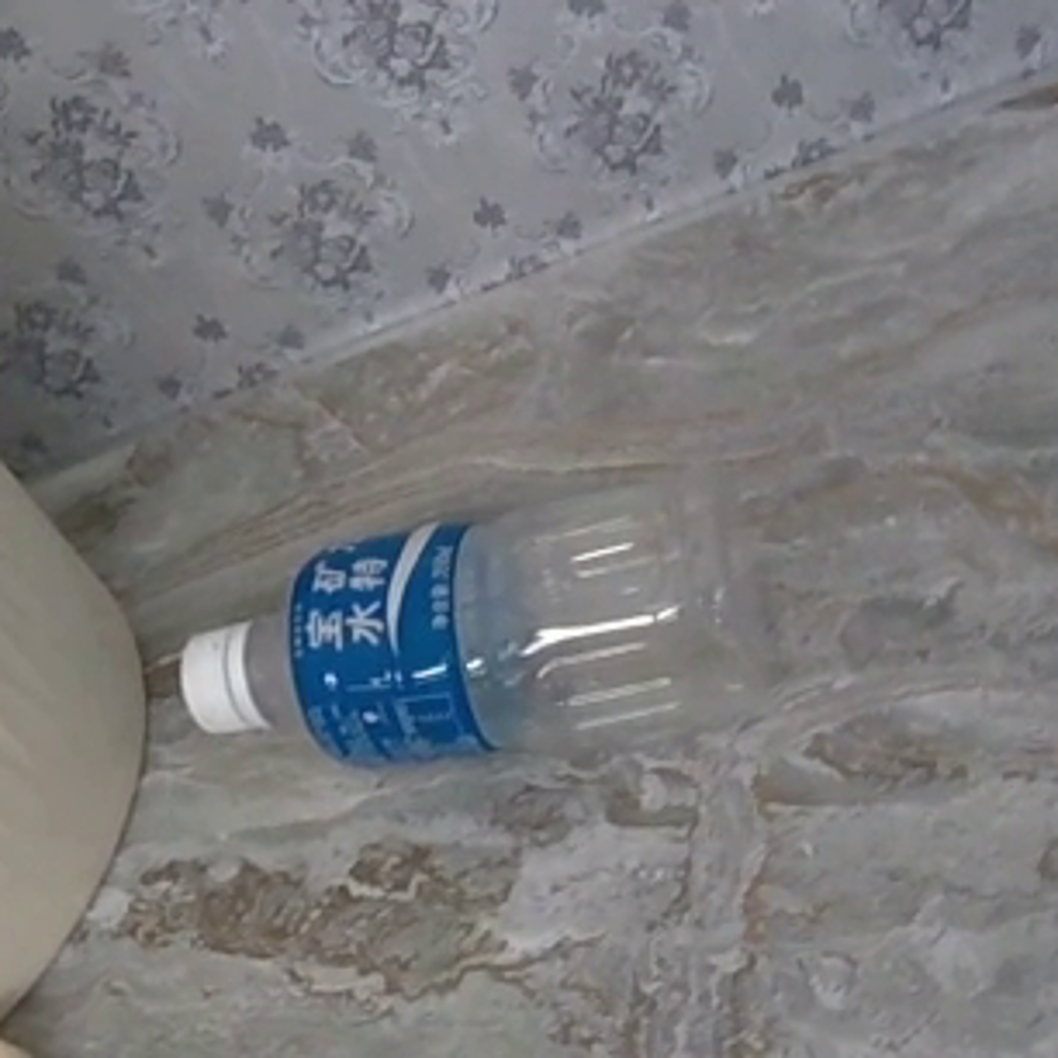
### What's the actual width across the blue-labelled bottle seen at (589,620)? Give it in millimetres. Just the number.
60

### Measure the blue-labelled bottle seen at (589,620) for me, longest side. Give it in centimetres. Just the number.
16.3

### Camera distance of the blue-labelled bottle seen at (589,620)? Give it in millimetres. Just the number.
399

